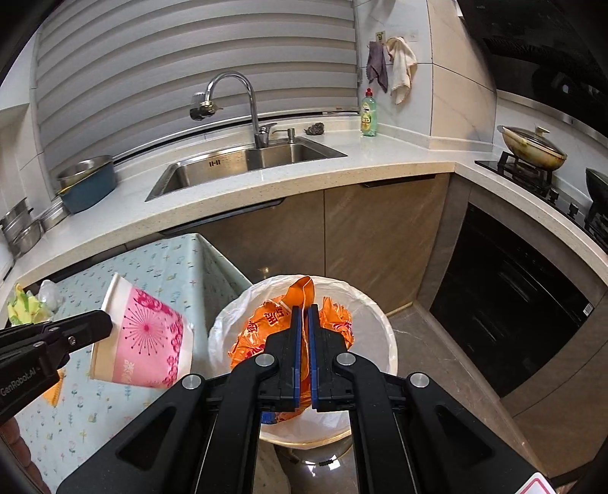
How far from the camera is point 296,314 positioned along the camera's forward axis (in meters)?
0.114

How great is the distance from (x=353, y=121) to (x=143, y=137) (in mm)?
1010

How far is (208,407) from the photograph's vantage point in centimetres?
6.2

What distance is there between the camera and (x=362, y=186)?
59.6cm

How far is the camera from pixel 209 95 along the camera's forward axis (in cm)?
56.2

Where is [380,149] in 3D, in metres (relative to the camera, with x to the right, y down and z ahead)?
(0.257, -0.361, 0.717)

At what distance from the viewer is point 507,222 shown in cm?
52.8

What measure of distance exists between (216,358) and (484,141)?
138.1 centimetres

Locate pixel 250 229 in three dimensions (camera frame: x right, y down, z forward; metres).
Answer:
(-0.132, -0.063, 0.552)

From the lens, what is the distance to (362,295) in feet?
1.092

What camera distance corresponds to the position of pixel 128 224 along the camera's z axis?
407mm

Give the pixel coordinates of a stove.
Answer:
[535,180]

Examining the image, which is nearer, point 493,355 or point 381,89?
point 493,355

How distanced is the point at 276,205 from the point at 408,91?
740 millimetres

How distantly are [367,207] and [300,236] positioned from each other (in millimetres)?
209

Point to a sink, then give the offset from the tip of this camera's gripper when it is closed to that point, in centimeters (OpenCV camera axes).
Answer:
(243, 163), offset (-25.5, -41.3, 76.7)

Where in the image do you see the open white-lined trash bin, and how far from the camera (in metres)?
(376,323), 0.307 metres

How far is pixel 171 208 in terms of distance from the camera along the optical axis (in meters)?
0.436

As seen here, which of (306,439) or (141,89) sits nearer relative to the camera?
(306,439)

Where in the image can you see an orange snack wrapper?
[258,334]

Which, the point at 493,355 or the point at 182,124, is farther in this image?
the point at 182,124
